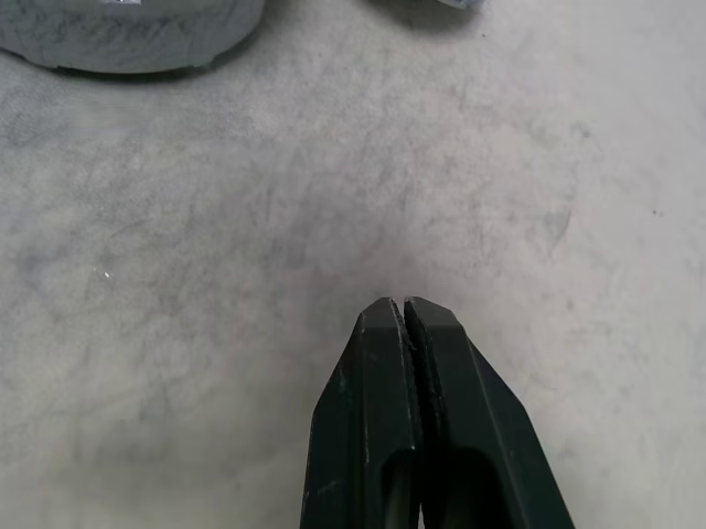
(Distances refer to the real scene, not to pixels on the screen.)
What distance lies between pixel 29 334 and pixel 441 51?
15.1 centimetres

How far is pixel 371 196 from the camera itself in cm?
12.6

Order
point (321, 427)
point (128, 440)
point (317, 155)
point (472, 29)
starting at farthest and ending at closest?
point (472, 29) → point (317, 155) → point (128, 440) → point (321, 427)

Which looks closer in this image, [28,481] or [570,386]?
[28,481]

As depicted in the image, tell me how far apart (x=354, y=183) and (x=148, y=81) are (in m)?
0.060

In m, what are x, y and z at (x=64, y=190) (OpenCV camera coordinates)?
(-0.062, -0.017, 0.096)

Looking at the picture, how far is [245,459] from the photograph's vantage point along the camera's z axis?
0.094 meters

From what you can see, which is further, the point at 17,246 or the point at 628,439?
the point at 628,439

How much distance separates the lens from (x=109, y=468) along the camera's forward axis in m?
0.085

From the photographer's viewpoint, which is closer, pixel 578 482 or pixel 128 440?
pixel 128 440

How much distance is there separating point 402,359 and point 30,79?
0.105m

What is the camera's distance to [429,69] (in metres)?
0.150

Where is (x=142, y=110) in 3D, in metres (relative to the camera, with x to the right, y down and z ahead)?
(-0.050, -0.039, 0.108)

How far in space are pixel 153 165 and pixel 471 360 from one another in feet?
0.279

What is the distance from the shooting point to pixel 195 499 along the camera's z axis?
0.291ft

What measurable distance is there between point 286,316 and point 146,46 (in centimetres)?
7.0

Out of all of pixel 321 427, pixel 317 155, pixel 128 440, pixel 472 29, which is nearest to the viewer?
pixel 321 427

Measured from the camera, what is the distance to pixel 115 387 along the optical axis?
0.089m

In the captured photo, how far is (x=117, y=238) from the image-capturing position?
0.320ft

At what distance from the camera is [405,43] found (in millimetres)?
149

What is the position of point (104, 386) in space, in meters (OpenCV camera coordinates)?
(-0.049, 0.025, 0.089)

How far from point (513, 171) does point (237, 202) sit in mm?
98

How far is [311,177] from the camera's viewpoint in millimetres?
120
